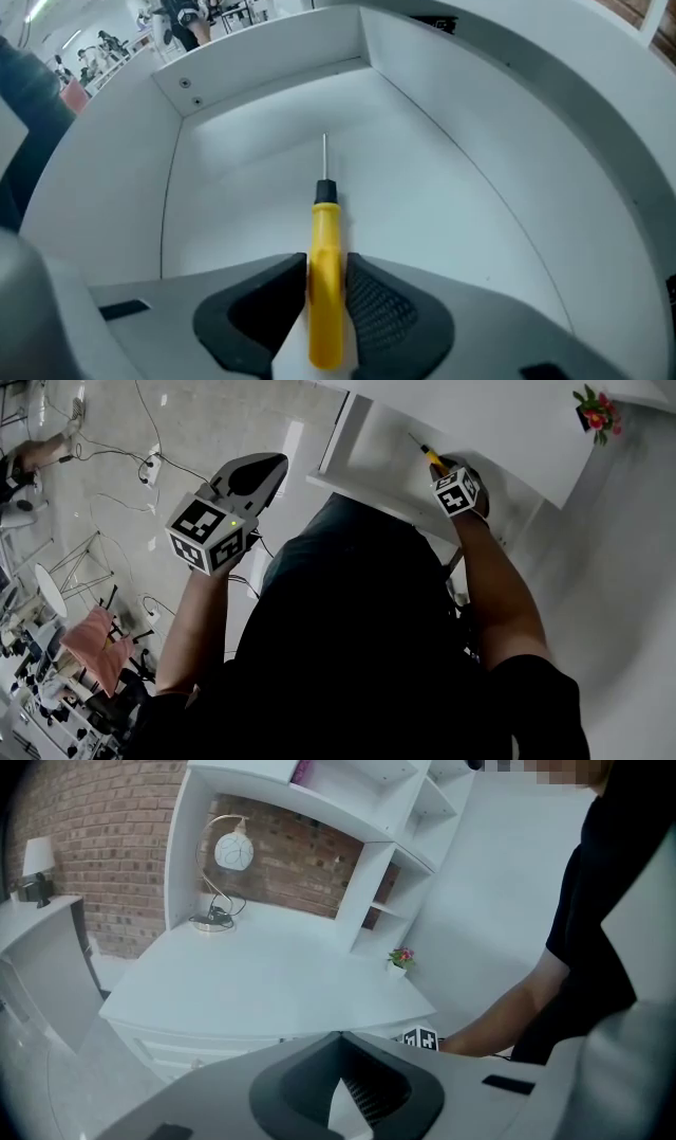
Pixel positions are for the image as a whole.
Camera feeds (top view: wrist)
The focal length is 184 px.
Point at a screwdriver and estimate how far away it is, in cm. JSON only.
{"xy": [327, 222], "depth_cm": 11.7}
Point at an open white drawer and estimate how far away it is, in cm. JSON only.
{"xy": [264, 62], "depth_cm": 22.7}
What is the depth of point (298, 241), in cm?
12.7
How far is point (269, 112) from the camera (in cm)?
21.4
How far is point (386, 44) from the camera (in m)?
0.193
